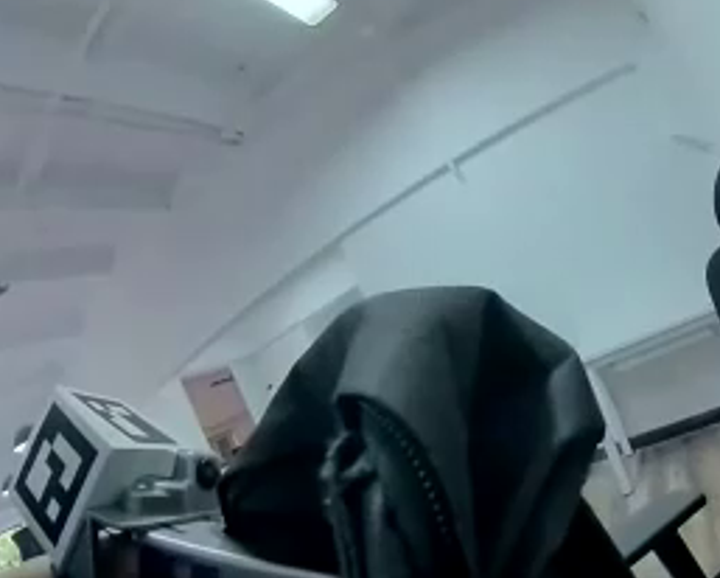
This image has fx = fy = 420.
- the spot at pixel column 648, row 130/the spot at pixel column 270, row 228 farther from lens: the spot at pixel column 270, row 228
- the spot at pixel column 648, row 130 to the spot at pixel column 183, row 77 dist: 9.4 ft
- farther object (the spot at pixel column 183, row 77 | the spot at pixel column 177, row 528): the spot at pixel column 183, row 77
- the spot at pixel column 133, row 206 observed depth: 11.8 ft
- the spot at pixel column 396, row 545 to the spot at pixel column 270, row 228 straight line: 11.4 ft
- front-most of the spot at pixel column 121, row 343, the spot at pixel column 396, row 545: the spot at pixel column 396, row 545
